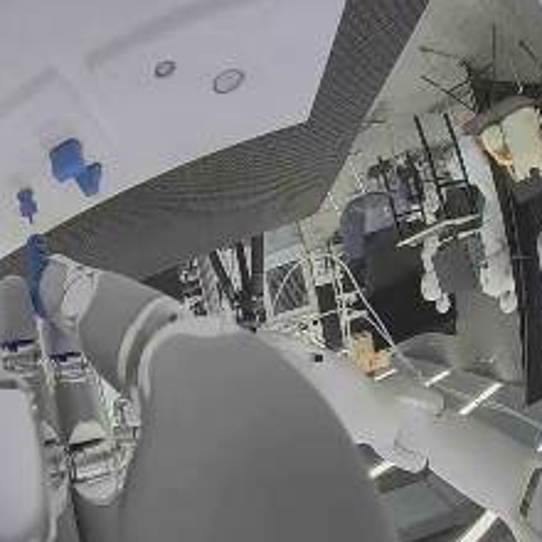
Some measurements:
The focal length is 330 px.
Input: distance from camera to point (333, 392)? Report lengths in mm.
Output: Around 403 mm.
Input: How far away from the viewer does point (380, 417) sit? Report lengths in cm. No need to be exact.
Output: 46 cm from the camera.
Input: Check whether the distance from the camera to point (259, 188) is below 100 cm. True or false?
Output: True.
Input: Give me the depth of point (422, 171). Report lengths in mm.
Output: The depth is 2624 mm.
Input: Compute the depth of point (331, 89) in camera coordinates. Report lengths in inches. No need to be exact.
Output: Roughly 12 in.
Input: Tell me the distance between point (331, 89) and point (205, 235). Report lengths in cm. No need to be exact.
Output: Somewhere around 34 cm.
